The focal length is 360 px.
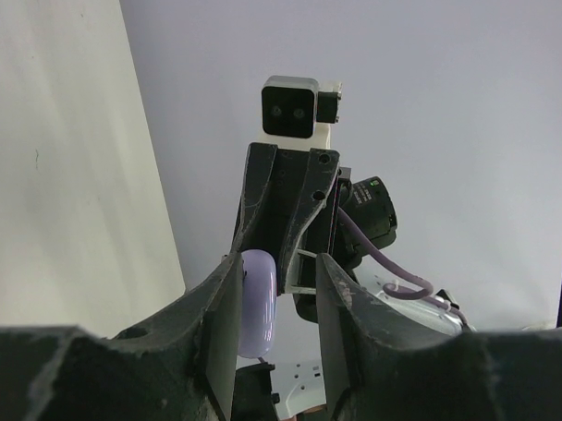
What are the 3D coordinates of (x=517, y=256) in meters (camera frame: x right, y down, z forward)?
(0.577, 0.112, 0.868)

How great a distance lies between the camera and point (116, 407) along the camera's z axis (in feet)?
0.127

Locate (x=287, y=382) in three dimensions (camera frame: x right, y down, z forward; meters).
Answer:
(0.010, 0.240, 0.499)

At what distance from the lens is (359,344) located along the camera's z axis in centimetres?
6.7

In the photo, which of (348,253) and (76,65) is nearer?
(348,253)

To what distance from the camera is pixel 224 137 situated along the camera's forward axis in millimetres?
716

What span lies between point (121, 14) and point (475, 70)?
67.6 centimetres

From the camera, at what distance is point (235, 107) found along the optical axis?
70.3 centimetres

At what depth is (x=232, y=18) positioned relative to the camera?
65.9 centimetres

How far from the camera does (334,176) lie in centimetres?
24.6

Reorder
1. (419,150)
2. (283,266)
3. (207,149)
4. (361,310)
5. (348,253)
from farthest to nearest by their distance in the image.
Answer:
(419,150) → (207,149) → (348,253) → (283,266) → (361,310)

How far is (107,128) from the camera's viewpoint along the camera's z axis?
449 millimetres

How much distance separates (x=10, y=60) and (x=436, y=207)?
30.69 inches

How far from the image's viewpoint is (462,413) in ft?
0.121

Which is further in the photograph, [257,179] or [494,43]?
[494,43]

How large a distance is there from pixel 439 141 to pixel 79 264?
710 millimetres

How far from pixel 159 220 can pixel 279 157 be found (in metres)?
0.420

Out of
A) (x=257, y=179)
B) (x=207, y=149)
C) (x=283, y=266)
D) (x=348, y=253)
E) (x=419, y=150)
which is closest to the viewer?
(x=283, y=266)

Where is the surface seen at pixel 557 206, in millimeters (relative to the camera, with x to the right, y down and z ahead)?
(659, -10, 843)

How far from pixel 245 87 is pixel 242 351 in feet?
2.028

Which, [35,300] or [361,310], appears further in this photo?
[35,300]

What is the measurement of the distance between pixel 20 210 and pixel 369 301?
0.879 ft

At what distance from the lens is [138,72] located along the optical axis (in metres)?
0.664
